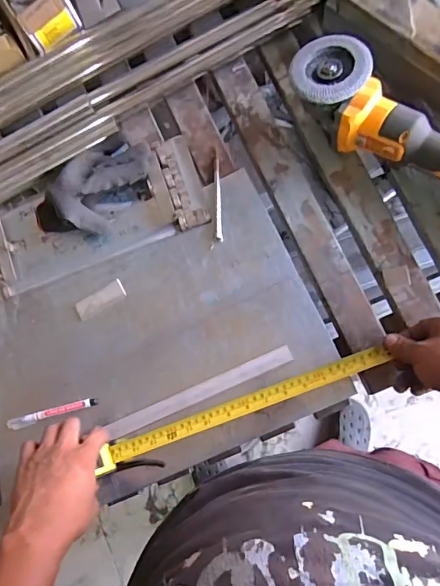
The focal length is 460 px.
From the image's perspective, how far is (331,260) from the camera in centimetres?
63.2

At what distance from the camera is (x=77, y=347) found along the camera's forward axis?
624mm

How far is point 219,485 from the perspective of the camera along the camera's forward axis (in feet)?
1.392

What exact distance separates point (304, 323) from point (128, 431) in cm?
27.6

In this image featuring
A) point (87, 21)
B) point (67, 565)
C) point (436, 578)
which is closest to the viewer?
point (436, 578)

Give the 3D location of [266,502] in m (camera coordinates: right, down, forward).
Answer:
(0.037, 0.170, 0.354)

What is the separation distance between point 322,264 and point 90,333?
333 millimetres

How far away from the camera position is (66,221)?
0.612m

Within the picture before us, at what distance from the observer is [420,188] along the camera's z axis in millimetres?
638

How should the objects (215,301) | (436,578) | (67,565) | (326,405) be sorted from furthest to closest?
(67,565) → (215,301) → (326,405) → (436,578)

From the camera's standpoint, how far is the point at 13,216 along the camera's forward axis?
678mm

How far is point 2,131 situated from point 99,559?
1292 mm

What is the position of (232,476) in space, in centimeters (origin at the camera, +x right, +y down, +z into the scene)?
(1.2, 17.7, 42.2)

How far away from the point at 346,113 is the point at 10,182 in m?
0.474

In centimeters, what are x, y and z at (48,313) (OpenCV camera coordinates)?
(-24.8, 3.1, 64.3)

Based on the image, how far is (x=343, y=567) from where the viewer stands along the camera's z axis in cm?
28.4

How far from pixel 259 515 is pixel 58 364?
38.6 cm

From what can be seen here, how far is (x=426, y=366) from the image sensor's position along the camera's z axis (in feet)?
1.614

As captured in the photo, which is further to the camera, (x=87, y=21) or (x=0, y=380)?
(x=87, y=21)

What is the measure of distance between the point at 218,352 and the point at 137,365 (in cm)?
11.8

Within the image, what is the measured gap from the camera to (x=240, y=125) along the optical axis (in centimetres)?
68.3

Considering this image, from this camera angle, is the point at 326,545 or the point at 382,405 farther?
the point at 382,405
